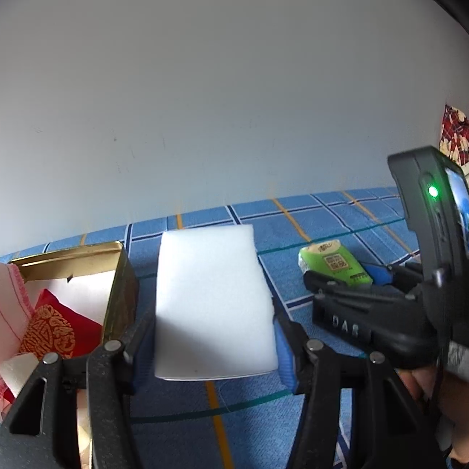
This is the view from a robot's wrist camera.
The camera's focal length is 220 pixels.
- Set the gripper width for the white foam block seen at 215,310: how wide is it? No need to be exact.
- 6 cm.
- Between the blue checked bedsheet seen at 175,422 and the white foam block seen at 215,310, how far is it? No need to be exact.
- 10 cm.
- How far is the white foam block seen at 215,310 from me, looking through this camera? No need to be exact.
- 10 cm.
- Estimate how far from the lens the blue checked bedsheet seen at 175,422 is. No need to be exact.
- 12 cm.
